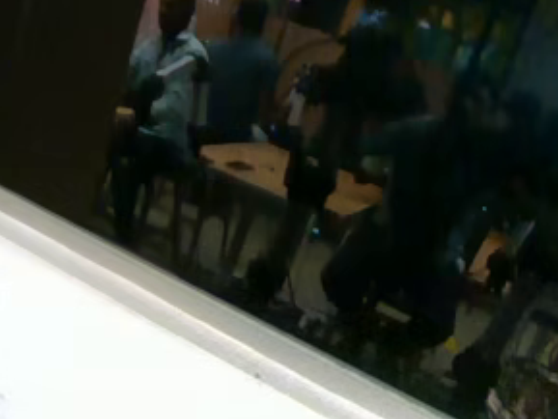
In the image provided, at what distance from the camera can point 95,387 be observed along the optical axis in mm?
660

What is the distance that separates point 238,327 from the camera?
0.626 meters

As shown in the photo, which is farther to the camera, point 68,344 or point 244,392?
point 68,344

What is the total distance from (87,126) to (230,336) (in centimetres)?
102.9

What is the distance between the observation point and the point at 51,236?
26.20 inches

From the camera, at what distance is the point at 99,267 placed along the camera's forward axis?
25.38 inches

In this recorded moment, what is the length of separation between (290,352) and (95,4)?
1.060 metres

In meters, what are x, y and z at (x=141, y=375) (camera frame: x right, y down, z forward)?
(-0.141, 0.168, 0.638)

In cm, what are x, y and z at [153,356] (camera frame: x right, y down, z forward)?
(-12.7, 14.6, 62.9)

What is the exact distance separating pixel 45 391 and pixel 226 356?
23.4 cm

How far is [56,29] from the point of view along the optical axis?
4.200 ft

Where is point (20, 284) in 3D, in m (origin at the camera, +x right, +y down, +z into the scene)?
(-0.290, 0.085, 0.677)

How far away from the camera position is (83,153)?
4.980 ft

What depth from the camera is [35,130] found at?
1319mm

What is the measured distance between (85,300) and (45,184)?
0.848m

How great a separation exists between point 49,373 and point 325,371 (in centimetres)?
30.6

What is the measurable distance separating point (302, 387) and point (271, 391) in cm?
2.9

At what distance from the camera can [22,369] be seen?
0.694 metres

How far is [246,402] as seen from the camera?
60.1 cm
